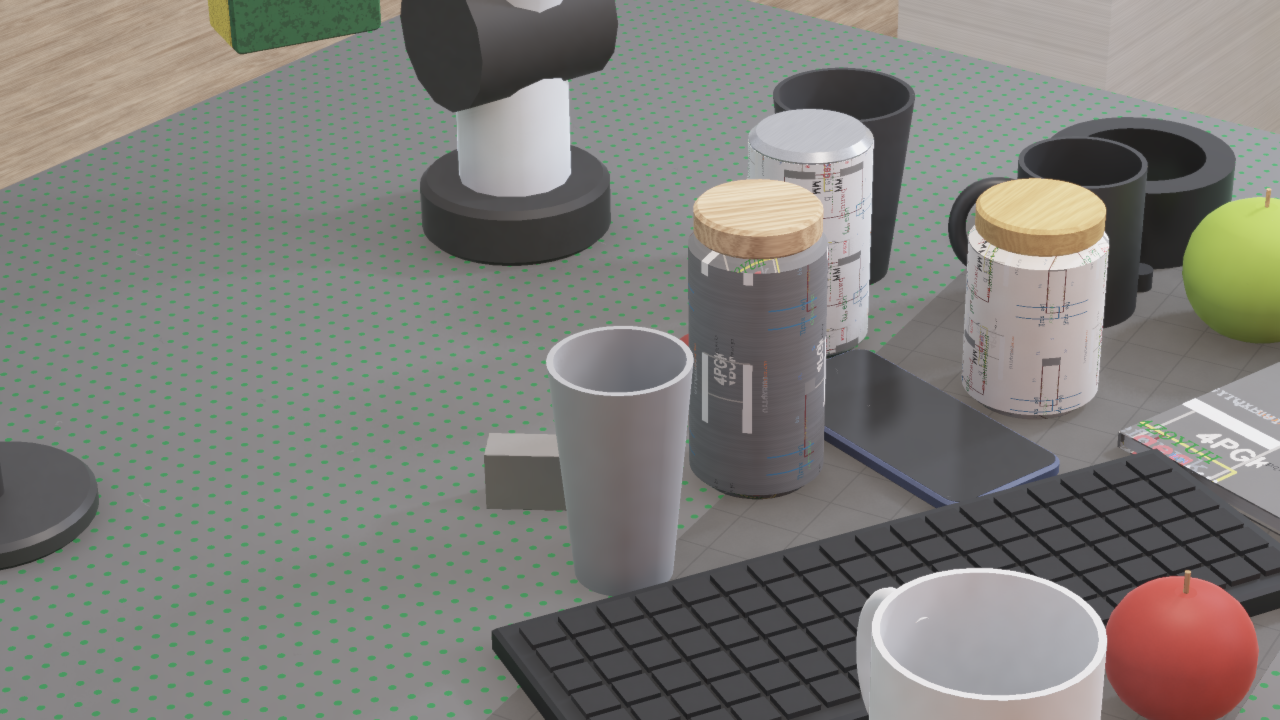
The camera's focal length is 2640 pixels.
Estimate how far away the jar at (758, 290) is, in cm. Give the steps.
Real span ≈ 15.6 cm
Endpoints: (758, 179), (758, 498)
Span in the image = 498 - 179 = 319 px
Distance = focal length · real span / span in the image = 2640 · 15.6 / 319 = 129.1 cm
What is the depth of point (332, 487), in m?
1.313
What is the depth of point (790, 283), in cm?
123.7
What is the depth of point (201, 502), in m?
1.302
